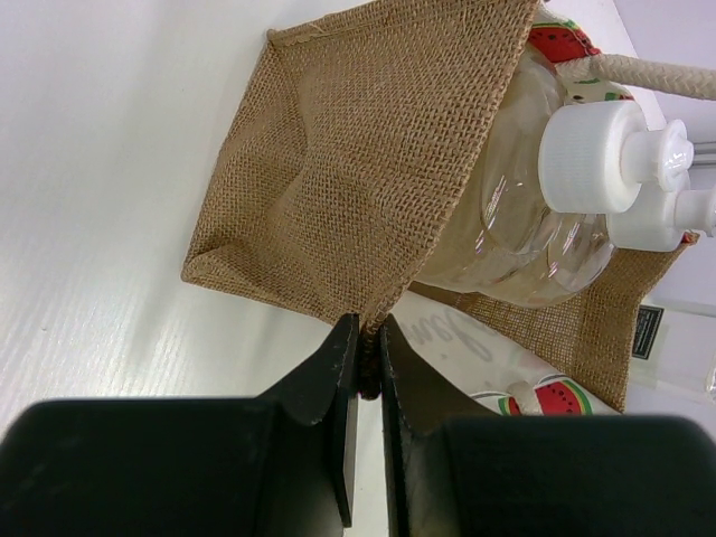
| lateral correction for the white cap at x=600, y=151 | Right. |
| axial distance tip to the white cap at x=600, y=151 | 1.3 cm. |
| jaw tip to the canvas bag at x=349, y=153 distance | 5.9 cm. |
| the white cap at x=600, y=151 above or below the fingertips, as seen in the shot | Above. |
